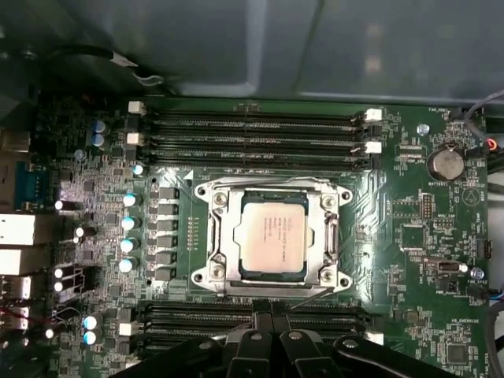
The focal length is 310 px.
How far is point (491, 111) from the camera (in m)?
0.215
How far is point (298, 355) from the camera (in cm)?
10.0
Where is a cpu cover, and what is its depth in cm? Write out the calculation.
Position in the image: (223, 236)
Endpoints: (207, 236), (337, 238)
Size in the image = √((337 − 207)² + (238 − 236)²) = 130 px
Physical size ≈ 8.3 cm
Distance = focal length × physical size / size in the image = 310 × 8.3 / 130 = 19.8 cm
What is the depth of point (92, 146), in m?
0.206
